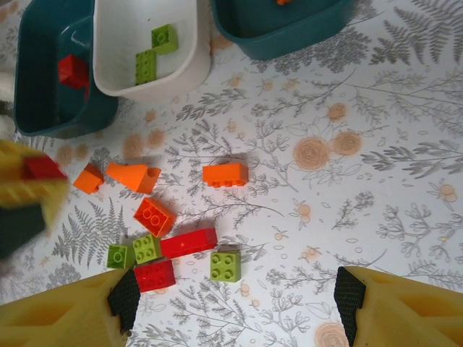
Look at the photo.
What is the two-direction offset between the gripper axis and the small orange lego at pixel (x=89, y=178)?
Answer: 0.213 m to the left, then 0.112 m down
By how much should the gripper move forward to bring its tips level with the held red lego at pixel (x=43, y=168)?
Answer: 0.143 m
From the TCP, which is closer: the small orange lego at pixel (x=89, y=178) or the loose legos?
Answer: The loose legos
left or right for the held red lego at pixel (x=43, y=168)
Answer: Left
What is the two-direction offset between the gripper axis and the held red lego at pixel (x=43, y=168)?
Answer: 0.158 m to the left, then 0.023 m down
